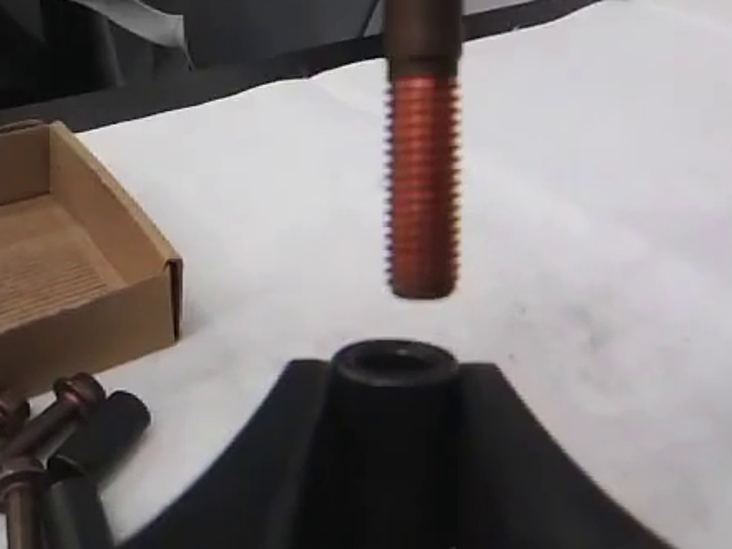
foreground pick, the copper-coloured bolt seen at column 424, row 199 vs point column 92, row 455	copper-coloured bolt seen at column 424, row 199
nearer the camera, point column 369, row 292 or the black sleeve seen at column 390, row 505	black sleeve seen at column 390, row 505
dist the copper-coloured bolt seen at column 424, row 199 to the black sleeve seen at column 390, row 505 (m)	0.040
